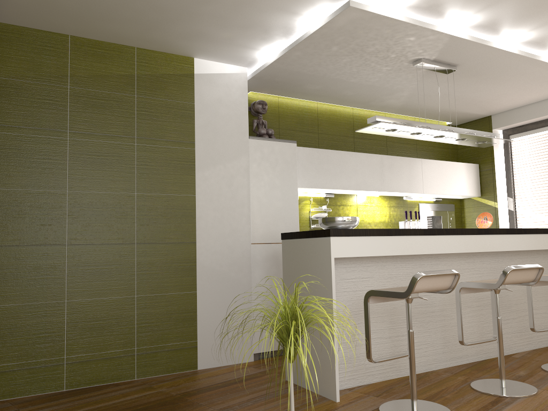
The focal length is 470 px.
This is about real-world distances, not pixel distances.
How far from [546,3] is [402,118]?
2718 mm

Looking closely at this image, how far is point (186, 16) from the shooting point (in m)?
3.54

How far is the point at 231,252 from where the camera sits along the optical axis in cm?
430

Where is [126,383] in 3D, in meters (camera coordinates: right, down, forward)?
(-1.14, 1.38, 3.67)

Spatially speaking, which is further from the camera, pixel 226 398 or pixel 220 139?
pixel 220 139

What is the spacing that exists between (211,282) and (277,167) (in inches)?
50.5

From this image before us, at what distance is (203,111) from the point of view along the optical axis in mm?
4296

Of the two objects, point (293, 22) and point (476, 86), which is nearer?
point (293, 22)

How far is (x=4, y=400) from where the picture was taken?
3.34m

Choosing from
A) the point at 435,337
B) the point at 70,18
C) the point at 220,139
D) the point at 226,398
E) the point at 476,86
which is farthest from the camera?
the point at 476,86

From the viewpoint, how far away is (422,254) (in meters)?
3.89

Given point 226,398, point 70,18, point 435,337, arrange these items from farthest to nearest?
point 435,337 > point 70,18 > point 226,398

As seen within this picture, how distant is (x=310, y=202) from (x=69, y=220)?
2610mm

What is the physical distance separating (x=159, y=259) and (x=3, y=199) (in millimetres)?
1238

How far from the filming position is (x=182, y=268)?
4.06m

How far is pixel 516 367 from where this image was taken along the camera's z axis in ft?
12.6

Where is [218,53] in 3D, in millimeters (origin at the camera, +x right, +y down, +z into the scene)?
(-491, -1351, 4210)

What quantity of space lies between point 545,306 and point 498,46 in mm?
2521

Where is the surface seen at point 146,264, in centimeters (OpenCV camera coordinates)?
(-105, 48, 392)

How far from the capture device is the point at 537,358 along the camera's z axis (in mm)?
4117

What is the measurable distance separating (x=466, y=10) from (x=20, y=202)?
3619 mm

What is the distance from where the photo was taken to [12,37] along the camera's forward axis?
3580mm

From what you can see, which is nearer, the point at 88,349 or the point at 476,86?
the point at 88,349
